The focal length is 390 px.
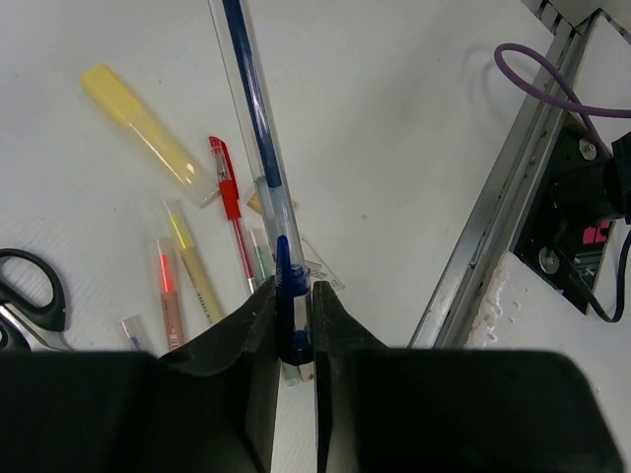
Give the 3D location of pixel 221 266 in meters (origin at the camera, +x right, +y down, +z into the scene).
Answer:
(-0.066, 0.018, 0.284)

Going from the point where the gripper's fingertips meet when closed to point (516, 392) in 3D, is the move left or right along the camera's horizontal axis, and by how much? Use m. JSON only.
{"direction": "right", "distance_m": 0.023}

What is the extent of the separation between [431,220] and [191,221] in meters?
0.215

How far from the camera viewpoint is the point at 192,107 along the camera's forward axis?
0.973 feet

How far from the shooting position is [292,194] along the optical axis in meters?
0.314

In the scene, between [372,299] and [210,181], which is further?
[372,299]

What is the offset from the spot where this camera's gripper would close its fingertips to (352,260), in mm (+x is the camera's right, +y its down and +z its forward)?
(40, -2, 174)

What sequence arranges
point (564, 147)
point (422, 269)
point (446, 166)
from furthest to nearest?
point (564, 147) > point (446, 166) > point (422, 269)

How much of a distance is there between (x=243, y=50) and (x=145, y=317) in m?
0.216

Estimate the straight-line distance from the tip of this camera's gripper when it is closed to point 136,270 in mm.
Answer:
161

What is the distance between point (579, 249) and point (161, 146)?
0.438m

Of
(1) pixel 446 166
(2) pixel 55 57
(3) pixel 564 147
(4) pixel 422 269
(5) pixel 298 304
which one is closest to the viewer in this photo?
(5) pixel 298 304

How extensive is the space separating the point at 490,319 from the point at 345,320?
0.314 meters

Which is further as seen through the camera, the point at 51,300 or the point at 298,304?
the point at 51,300

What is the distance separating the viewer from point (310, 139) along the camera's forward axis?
12.93 inches

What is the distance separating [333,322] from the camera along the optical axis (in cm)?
9.8

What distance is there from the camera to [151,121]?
0.887 ft

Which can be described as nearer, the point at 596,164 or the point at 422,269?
the point at 422,269

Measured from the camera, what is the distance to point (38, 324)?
234 millimetres

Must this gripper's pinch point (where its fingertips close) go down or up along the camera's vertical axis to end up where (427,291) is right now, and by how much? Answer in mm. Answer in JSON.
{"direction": "down", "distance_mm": 27}

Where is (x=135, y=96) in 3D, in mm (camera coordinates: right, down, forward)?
(-124, -104, 270)

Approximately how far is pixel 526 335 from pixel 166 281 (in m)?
0.338

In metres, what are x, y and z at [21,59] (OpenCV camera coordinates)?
(-0.198, -0.124, 0.259)

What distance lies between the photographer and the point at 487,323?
362 mm

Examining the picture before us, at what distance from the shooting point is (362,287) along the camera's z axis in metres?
0.323

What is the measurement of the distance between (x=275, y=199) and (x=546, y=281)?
1.284 ft

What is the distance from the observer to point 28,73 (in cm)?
25.9
